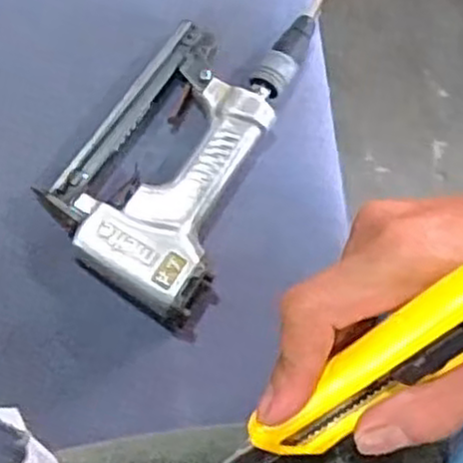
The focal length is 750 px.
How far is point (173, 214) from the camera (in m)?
0.52
